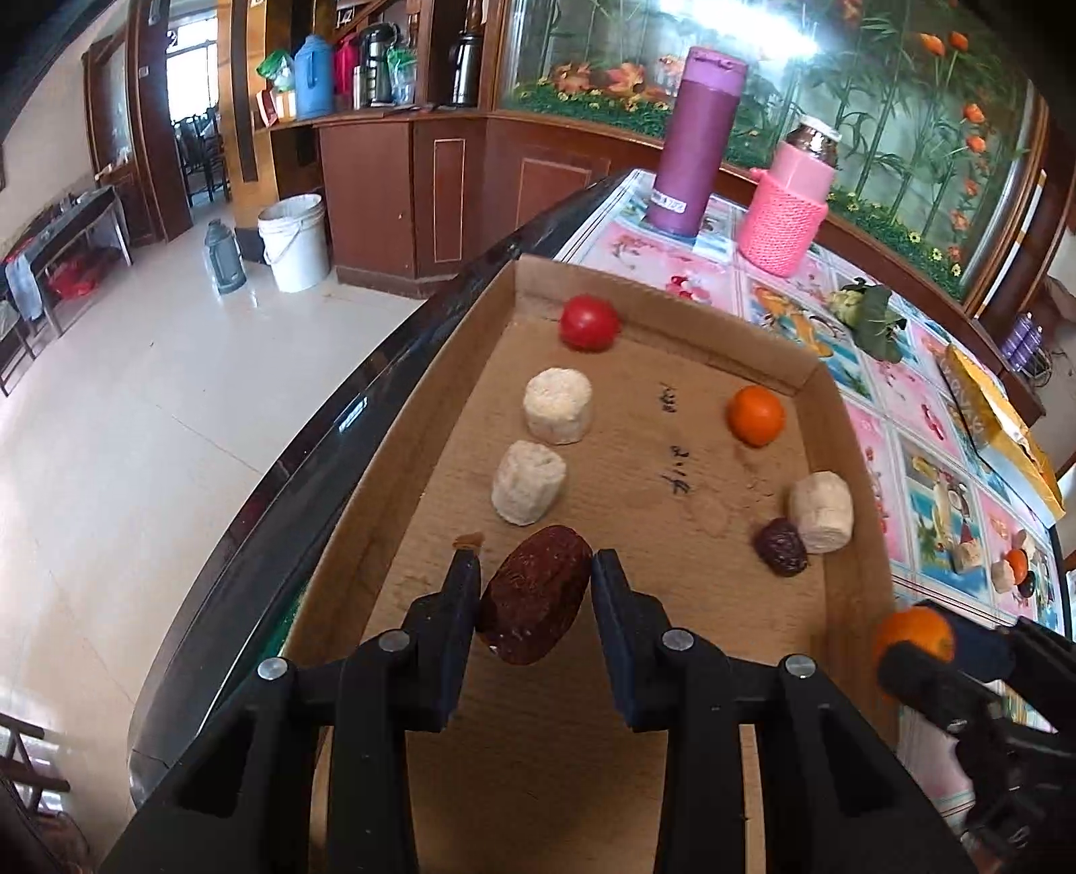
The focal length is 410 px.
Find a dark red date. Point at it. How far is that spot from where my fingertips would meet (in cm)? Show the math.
Where the fingertips would meet: at (535, 560), depth: about 13.1 cm
Dark red date: at (535, 596), depth: about 10.6 cm
Ahead = object depth - fingertip depth = 10.6 - 13.1 = -2.5 cm
Right of the fingertips: about 0.0 cm
Down from the fingertips: about 0.3 cm
Total distance = sqrt(ahead^2 + right^2 + down^2) = sqrt((-2.5)^2 + 0.0^2 + 0.3^2) = 2.5 cm
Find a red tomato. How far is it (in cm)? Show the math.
Position in the image: (590, 323)
Edge pixels: (561, 316), (619, 334)
Size in pixels = sqrt((619 - 561)^2 + (334 - 316)^2) = 61 px
Actual size: about 3.4 cm
Distance from the camera = focal length * actual size / size in pixels = 410 * 3.4 / 61 = 22.9 cm
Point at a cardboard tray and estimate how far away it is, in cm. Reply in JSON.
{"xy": [594, 784], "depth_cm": 10.4}
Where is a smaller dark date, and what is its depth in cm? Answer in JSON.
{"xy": [781, 546], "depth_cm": 15.1}
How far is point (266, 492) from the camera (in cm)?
16.0
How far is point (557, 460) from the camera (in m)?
0.156
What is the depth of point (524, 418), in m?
0.193
